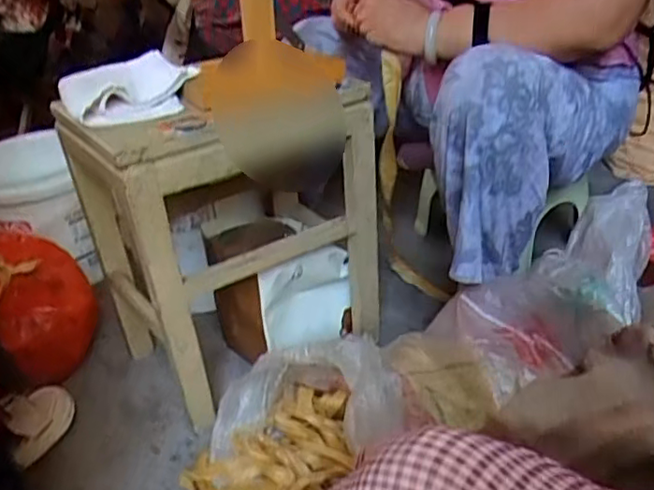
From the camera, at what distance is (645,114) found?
1330 mm

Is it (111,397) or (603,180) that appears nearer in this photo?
(111,397)

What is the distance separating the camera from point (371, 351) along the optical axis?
2.609 feet

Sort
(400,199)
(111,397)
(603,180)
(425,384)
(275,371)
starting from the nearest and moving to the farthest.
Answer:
1. (425,384)
2. (275,371)
3. (111,397)
4. (400,199)
5. (603,180)

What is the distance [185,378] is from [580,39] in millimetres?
752

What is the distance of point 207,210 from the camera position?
103.5 centimetres

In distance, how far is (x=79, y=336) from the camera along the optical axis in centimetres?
98.7

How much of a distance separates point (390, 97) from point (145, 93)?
0.364 meters

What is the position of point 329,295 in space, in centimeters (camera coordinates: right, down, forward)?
(0.5, 8.1, 101.2)

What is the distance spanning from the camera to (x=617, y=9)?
86.1 centimetres

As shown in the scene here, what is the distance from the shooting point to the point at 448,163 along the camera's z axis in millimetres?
805

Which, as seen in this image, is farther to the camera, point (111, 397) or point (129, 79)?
point (111, 397)

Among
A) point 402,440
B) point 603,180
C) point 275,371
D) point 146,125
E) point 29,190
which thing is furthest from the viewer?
point 603,180

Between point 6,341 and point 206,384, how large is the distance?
29.7 cm

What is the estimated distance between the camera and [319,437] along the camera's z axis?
83.3 centimetres

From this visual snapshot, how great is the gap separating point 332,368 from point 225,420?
0.616 feet

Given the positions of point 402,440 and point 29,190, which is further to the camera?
point 29,190

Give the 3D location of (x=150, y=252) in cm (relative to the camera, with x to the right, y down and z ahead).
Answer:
(-21.1, 0.9, 75.1)

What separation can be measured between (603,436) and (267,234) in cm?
57.8

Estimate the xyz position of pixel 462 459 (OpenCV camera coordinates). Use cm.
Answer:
(8.1, 12.8, 37.5)

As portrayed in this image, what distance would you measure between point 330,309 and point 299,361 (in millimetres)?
202

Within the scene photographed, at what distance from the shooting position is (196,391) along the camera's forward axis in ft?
2.827

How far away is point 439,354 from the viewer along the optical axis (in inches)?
33.34
